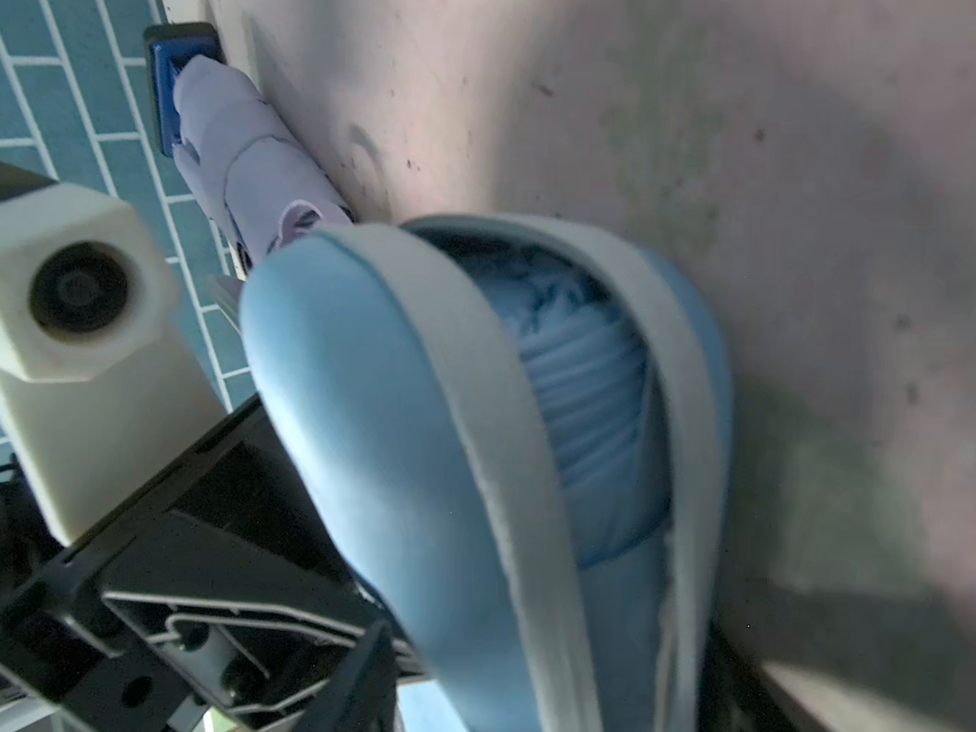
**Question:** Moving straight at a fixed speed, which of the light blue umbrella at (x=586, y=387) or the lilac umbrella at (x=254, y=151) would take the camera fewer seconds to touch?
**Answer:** the light blue umbrella

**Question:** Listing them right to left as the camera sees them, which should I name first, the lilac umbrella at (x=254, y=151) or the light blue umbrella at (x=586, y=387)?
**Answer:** the light blue umbrella

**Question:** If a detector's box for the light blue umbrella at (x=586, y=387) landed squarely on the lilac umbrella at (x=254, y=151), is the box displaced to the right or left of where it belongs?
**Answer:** left

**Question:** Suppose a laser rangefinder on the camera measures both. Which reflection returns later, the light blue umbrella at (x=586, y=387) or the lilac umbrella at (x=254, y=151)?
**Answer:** the lilac umbrella

